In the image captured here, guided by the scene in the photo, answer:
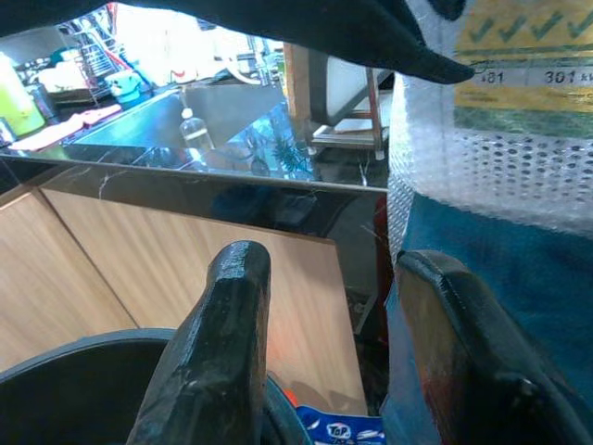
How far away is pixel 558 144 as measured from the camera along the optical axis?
20.2cm

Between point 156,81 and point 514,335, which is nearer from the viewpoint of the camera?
point 514,335

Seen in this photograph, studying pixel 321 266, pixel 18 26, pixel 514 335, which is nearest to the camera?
pixel 514 335

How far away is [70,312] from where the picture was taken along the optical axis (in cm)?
110.9

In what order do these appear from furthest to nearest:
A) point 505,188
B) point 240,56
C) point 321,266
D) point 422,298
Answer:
point 240,56 → point 321,266 → point 505,188 → point 422,298

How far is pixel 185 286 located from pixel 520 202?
0.745m

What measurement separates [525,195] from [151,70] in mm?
1331

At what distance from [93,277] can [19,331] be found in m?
0.248

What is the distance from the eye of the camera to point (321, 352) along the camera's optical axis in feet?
2.420

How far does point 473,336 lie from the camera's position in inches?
2.50

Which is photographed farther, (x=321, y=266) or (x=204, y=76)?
(x=204, y=76)

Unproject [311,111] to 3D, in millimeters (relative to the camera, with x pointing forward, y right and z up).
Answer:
(424, 13, 124)

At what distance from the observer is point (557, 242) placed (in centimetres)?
24.0

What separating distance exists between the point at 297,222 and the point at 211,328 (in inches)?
19.93

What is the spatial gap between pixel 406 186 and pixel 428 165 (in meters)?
0.083

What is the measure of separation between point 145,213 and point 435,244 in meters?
0.635

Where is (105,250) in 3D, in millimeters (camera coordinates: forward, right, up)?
(961, -498, -74)

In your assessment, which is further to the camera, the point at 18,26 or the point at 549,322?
the point at 549,322

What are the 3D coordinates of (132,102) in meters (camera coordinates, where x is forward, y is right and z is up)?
(1.190, -0.532, 0.379)

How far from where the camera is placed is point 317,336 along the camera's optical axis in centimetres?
71.2

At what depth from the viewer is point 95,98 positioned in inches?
49.16

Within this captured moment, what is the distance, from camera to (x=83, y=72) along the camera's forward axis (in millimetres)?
1219

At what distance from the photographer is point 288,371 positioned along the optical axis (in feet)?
2.767
